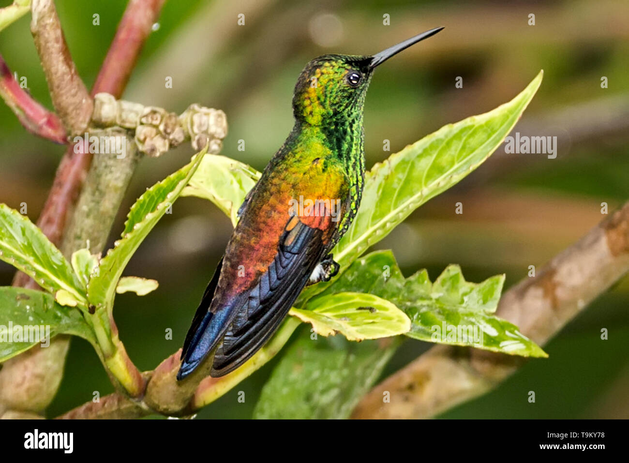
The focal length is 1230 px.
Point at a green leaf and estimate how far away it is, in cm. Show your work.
Position in the image: (438, 304)
Endpoints: (346, 270), (546, 355)
Size in the image = √((546 − 346)² + (355 − 270)²) = 217 px
Real size ≈ 5.0 cm
Distance = focal length × real size / size in the image = 1230 × 5.0 / 217 = 28.3 cm
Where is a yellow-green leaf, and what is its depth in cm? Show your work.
Position in the image: (354, 316)
Endpoints: (291, 310), (410, 321)
Size in the image = √((410 − 291)² + (321 − 310)²) = 120 px
Real size ≈ 2.5 cm
Distance = focal length × real size / size in the image = 1230 × 2.5 / 120 = 25.6 cm
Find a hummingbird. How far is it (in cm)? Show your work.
Position in the image: (290, 216)
Endpoints: (212, 374), (431, 29)
Size in the image = √((431 − 212)² + (374 − 29)²) = 409 px
Real size ≈ 8.7 cm
Distance = focal length × real size / size in the image = 1230 × 8.7 / 409 = 26.2 cm
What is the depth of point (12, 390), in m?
0.280
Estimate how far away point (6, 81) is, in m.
0.260
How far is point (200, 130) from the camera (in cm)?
26.4
